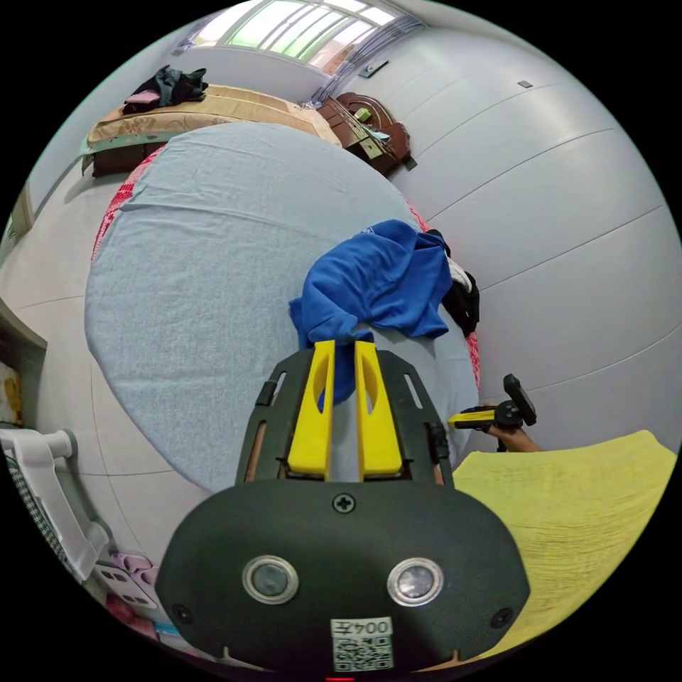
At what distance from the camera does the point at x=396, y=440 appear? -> It's 7.1 centimeters away.
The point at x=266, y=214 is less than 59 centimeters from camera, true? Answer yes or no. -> yes
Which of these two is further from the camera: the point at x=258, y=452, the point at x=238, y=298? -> Farther: the point at x=238, y=298
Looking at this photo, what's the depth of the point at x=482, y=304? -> The camera is 87.7 centimeters from the point at x=482, y=304.
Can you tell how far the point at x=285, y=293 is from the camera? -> It's roughly 28.9 centimeters from the lens.
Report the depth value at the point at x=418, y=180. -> Its depth is about 104.2 centimeters.
